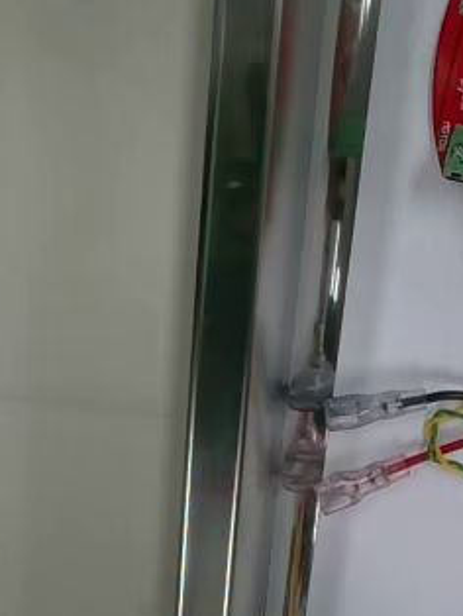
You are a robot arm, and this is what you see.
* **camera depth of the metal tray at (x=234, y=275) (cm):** 14
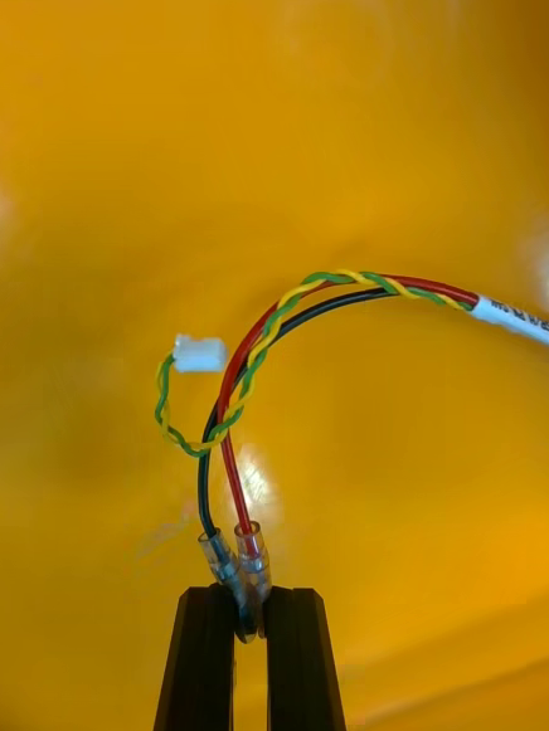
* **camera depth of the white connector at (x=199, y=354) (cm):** 11
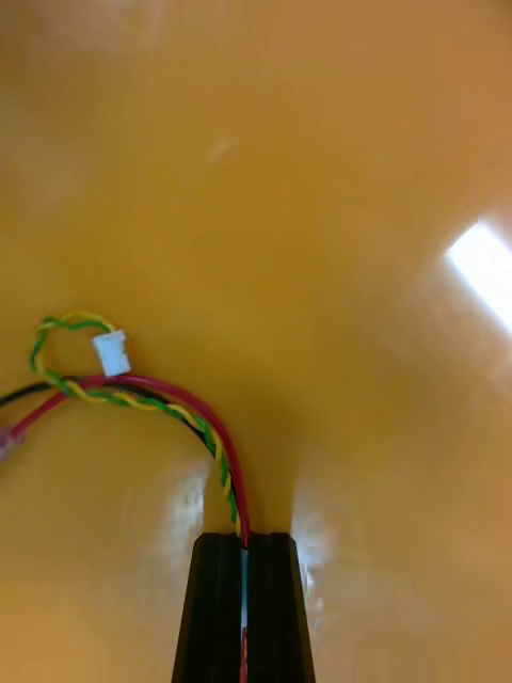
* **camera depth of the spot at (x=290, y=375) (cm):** 9
